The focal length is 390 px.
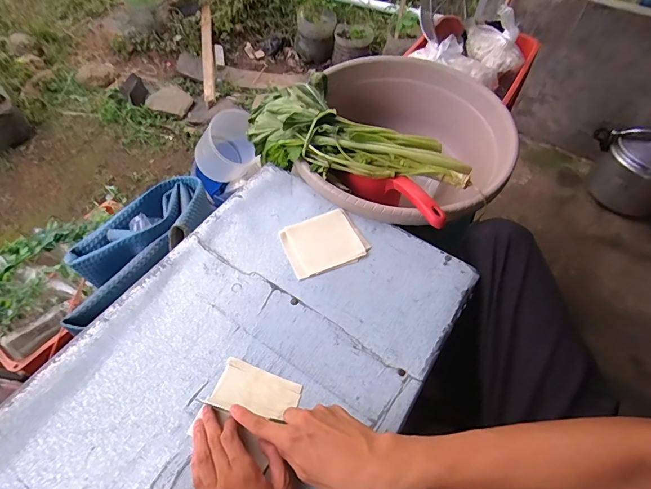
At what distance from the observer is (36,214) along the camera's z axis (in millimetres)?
1778

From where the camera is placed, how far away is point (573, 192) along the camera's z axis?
1736mm

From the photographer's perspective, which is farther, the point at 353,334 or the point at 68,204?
the point at 68,204

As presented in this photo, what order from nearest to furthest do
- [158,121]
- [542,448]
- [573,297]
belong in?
[542,448] < [573,297] < [158,121]

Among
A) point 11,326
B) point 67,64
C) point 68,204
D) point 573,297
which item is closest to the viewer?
point 11,326

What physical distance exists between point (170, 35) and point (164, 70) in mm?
196

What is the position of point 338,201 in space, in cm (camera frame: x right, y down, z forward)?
(2.1, -7.2, 65.1)

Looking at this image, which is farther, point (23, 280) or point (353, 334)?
point (23, 280)

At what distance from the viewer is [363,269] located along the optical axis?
0.592 m

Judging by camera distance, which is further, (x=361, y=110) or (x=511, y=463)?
(x=361, y=110)

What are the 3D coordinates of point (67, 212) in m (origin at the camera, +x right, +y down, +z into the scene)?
(-1.191, -0.150, 1.797)

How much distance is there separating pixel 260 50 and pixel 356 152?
2.123m

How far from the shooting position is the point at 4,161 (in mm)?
1943

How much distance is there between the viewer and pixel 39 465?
0.437m

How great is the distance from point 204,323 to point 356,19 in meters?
2.358

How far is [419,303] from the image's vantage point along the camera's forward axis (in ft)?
1.849

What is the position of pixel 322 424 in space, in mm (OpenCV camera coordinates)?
(-3, 183, 394)

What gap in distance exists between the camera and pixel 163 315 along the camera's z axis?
54.1 cm

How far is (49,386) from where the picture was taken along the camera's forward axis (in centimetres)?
47.7

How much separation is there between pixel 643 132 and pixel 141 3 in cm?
259.1

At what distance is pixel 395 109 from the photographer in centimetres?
87.7

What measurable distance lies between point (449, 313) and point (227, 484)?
13.88 inches

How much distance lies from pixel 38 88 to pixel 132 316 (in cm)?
230.1
